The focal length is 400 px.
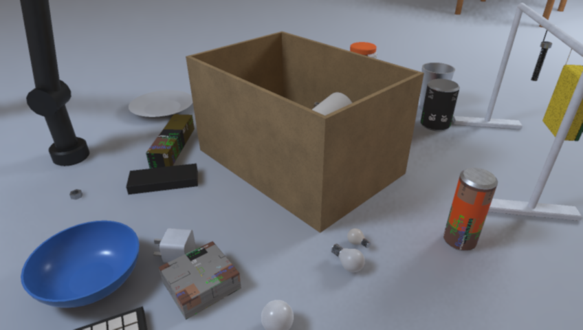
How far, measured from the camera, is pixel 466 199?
601 mm

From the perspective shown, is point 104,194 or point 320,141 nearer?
point 320,141

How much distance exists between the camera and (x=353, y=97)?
85.6 centimetres

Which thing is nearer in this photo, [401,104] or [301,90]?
[401,104]

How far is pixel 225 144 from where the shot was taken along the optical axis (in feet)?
2.695

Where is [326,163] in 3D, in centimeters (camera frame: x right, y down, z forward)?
(5.5, -0.2, 62.0)

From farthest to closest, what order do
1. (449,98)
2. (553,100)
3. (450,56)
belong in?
(450,56), (449,98), (553,100)

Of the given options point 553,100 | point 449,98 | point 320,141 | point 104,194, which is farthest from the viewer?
point 449,98

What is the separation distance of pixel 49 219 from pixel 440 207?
71.7cm

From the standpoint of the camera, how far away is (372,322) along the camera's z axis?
545 mm

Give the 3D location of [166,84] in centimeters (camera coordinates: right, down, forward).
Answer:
(-39.3, -25.3, 125.5)

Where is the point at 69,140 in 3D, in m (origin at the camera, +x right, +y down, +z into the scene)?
(-0.476, -0.052, 0.860)

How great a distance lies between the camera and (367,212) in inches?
29.05

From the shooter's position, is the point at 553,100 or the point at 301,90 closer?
the point at 553,100

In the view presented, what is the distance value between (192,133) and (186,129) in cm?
4.1

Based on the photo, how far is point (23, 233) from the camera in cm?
69.6

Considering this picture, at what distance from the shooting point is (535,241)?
67.2cm

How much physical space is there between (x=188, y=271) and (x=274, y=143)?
0.251 meters

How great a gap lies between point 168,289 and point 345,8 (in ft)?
6.155

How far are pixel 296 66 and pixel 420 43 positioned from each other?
2.777ft

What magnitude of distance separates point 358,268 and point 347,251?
0.095 ft

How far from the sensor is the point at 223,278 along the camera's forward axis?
567 mm

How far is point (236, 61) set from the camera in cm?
88.4
